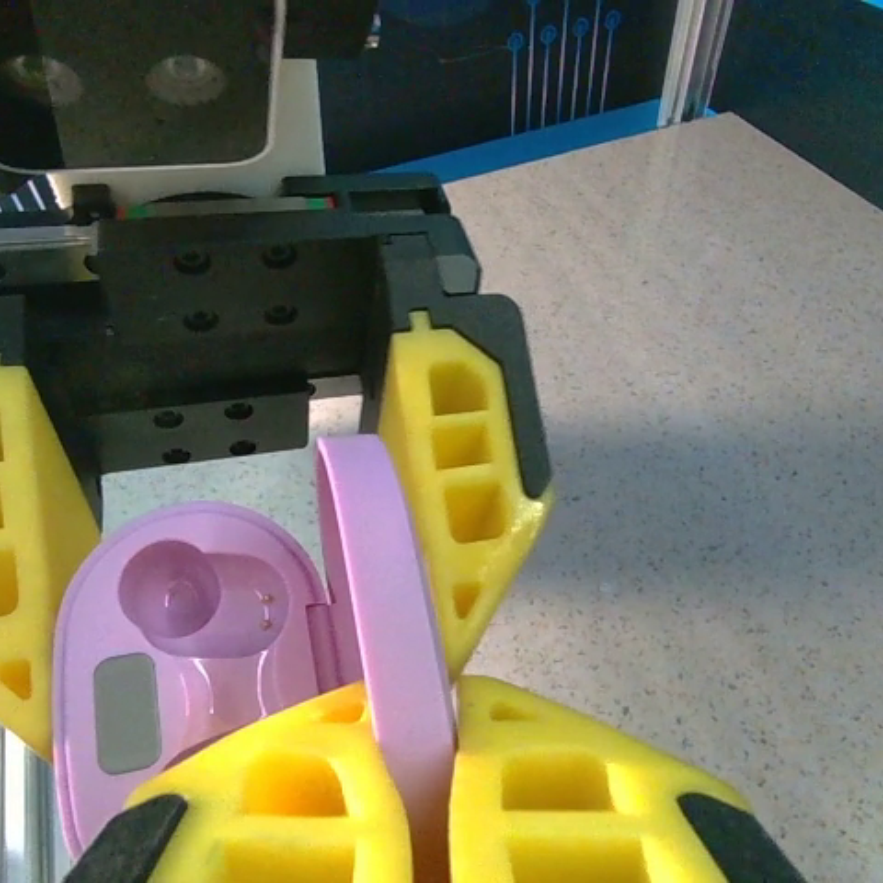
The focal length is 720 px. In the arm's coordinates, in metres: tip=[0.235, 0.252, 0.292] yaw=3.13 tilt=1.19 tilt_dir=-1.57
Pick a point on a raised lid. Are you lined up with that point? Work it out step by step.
Raised lid: at (379, 591)
Spot straight below the gripper: (429, 716)
Gap right in the picture ≈ -0.004 m
Gap up in the picture ≈ 0.004 m
Picture right, in the arm's axes = (cos(yaw), sin(yaw)) = (cos(3.13), sin(3.13)) = (-1.000, 0.012)
Picture up, in the arm's axes = (-sin(yaw), cos(yaw)) = (-0.012, -1.000)
Move = gap right × picture right + gap up × picture up = -0.004 × (-1.000, 0.012) + 0.004 × (-0.012, -1.000) = (0.004, -0.004) m
Target = tip + move = (0.235, 0.252) + (0.004, -0.004) = (0.239, 0.248) m
Length of the move = √(0.004² + (-0.004)²) = 0.006 m
Lined up (within 0.02 m)? 0.006 < 0.02, so yes
